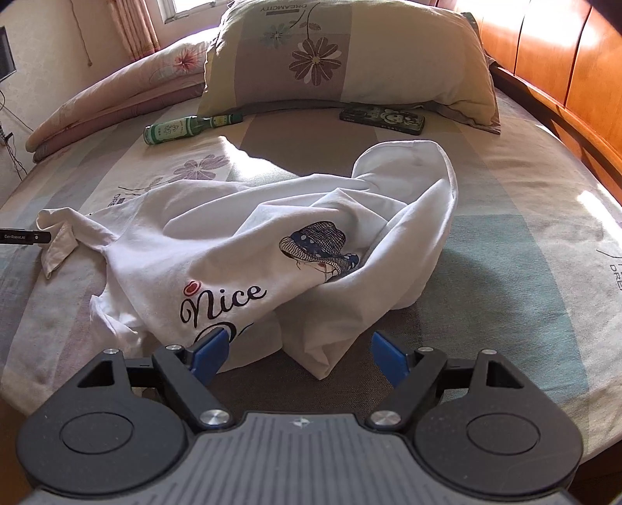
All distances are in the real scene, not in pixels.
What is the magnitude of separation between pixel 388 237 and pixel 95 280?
381mm

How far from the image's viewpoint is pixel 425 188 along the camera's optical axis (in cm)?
27.5

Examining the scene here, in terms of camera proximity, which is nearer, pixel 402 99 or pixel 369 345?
pixel 369 345

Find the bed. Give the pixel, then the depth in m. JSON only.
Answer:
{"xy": [524, 272], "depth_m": 0.248}

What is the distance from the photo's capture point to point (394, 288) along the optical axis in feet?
0.694

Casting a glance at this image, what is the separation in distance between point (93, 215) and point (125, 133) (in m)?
0.476

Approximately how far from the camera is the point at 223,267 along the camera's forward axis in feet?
0.660

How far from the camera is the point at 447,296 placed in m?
0.252

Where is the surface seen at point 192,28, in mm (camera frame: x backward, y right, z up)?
(-1703, -920, 2027)

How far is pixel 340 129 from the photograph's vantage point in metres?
0.485

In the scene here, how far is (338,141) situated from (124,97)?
0.835 meters

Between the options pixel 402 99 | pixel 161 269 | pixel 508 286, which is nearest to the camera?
pixel 161 269

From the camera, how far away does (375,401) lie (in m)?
0.208

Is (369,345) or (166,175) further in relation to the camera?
(166,175)

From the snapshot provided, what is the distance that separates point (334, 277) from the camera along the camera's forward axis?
222mm

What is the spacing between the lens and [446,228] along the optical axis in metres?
0.221

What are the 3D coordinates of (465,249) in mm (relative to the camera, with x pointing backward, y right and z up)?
(-281, 179, 20)

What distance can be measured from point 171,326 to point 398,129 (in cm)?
48.8
